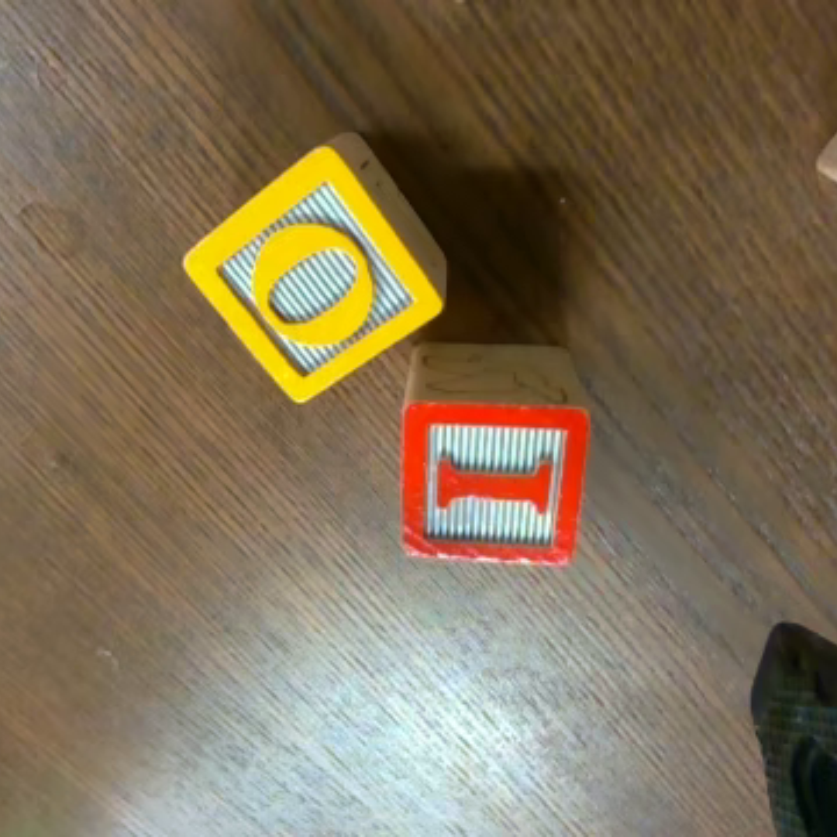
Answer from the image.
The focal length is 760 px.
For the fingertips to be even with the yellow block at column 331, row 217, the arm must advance 4 centimeters.
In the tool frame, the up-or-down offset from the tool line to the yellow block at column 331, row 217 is 5 centimeters up.
